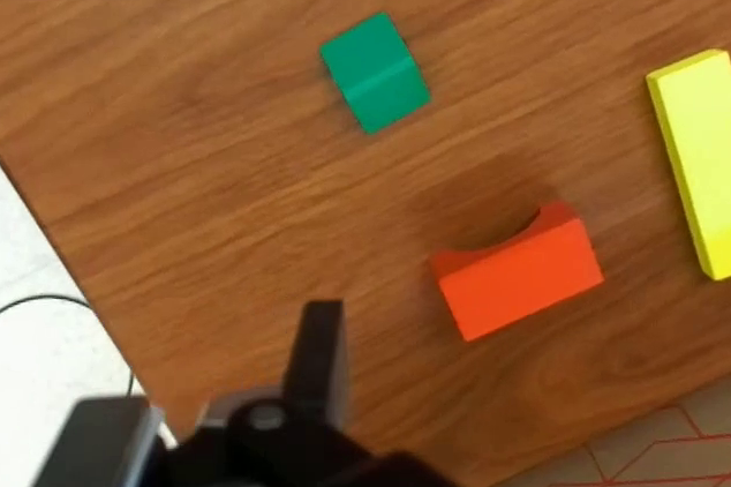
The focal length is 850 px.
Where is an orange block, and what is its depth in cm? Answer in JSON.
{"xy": [504, 282], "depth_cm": 33.2}
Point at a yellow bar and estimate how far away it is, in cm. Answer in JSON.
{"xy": [693, 85], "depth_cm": 33.0}
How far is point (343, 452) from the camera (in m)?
0.104
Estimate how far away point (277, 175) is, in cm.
34.0
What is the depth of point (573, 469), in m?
0.391
